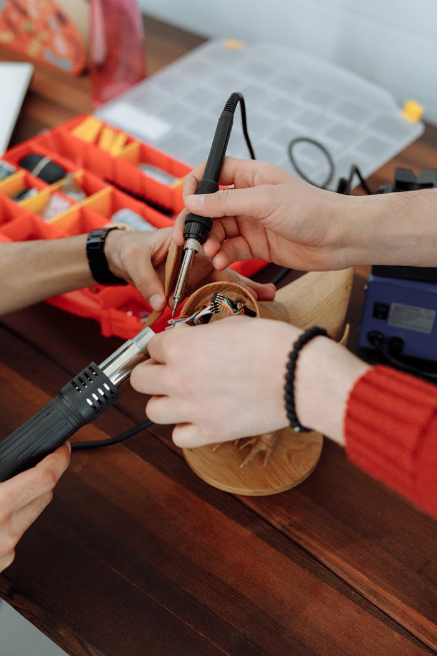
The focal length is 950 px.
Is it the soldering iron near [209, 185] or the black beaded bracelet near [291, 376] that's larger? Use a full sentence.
Going by longest dimension, the larger of the soldering iron near [209, 185] and the black beaded bracelet near [291, 376] is the soldering iron.
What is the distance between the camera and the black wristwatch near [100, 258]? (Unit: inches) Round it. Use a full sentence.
Seen from the camera, the black wristwatch near [100, 258] lies at a depth of 37 in.
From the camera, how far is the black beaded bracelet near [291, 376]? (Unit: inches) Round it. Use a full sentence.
Measured from the camera, the black beaded bracelet near [291, 376] is 27 in away.
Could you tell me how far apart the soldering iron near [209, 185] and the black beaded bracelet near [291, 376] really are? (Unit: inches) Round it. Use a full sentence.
The straight-line distance between the soldering iron near [209, 185] and the black beaded bracelet near [291, 376] is 9 in.
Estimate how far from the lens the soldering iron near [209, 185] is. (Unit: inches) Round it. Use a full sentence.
In camera coordinates, the soldering iron near [209, 185] has a depth of 33 in.
